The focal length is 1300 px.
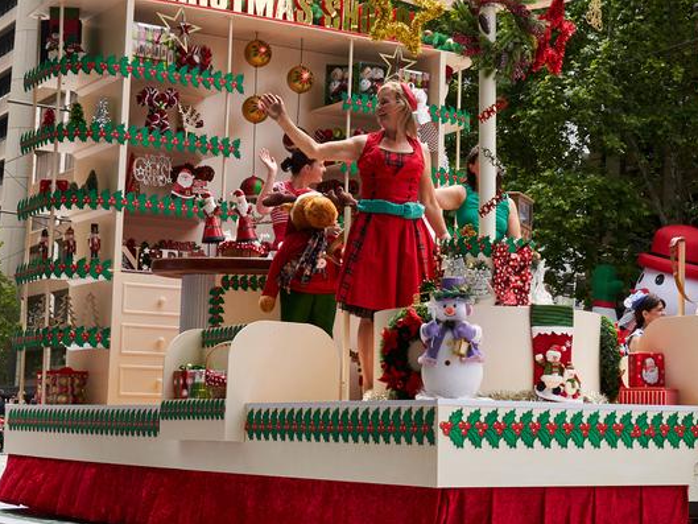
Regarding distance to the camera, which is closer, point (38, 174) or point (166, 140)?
point (166, 140)

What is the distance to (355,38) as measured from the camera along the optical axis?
49.3 feet

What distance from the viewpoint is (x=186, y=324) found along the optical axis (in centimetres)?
1089

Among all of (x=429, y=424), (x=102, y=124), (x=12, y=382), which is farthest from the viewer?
(x=12, y=382)

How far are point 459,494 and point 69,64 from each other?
829cm

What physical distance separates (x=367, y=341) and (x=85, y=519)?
3.75 m

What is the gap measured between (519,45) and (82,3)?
622 centimetres

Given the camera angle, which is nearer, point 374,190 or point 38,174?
point 374,190

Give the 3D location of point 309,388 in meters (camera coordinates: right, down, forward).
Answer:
(-0.26, 0.84, 8.56)

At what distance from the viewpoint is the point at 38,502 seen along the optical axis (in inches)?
457

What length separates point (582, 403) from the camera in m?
7.31

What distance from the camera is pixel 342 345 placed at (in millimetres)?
9012

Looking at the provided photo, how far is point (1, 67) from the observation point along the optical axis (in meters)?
78.5

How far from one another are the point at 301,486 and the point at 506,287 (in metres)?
1.71

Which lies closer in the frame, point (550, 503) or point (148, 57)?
point (550, 503)

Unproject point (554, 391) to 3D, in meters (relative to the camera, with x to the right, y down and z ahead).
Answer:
(1.17, 0.74, 7.42)

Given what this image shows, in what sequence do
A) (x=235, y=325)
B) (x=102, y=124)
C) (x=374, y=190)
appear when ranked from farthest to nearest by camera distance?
(x=102, y=124)
(x=235, y=325)
(x=374, y=190)

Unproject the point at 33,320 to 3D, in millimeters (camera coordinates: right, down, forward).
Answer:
(-3437, 633, 14126)

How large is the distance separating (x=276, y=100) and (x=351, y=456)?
6.99 ft

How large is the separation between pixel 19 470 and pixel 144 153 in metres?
3.57

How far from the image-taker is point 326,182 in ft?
46.2

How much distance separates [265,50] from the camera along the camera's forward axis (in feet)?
48.2

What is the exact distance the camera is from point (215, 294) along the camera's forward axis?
34.4 feet
